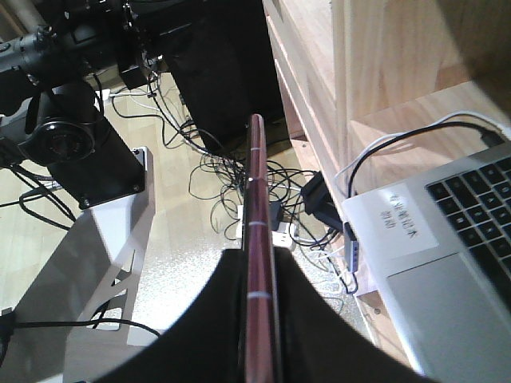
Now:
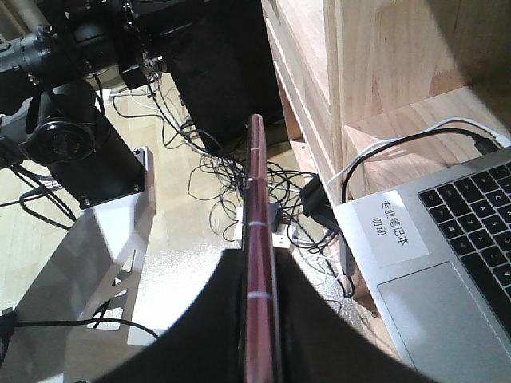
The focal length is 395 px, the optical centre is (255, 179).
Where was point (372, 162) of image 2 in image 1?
[379, 156]
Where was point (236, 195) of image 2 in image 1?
[237, 194]
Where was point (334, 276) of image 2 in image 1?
[337, 273]
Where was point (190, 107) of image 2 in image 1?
[190, 106]
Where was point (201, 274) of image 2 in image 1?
[203, 272]
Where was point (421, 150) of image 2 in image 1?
[427, 144]
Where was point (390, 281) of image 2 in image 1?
[399, 273]
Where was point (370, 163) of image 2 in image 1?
[376, 158]
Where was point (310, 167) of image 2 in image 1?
[311, 166]
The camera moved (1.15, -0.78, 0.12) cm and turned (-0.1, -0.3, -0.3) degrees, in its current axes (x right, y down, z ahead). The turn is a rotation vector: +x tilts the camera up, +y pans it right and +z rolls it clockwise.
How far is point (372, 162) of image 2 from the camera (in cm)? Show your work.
In image 1: (379, 156)
Lens distortion: small
Corrected for the turn = (379, 156) rotated by (0.1, 0.3, 0.3) degrees = (381, 156)
Disparity in x = 381 - 372 = 9 px, too small to triangulate
Depth ≈ 46.8 cm
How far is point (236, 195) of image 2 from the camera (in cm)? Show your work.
In image 1: (237, 194)
Lens distortion: small
Corrected for the turn = (237, 194) rotated by (0.1, 0.3, 0.3) degrees = (239, 193)
Disparity in x = 239 - 236 = 3 px, too small to triangulate
Depth ≈ 143.3 cm
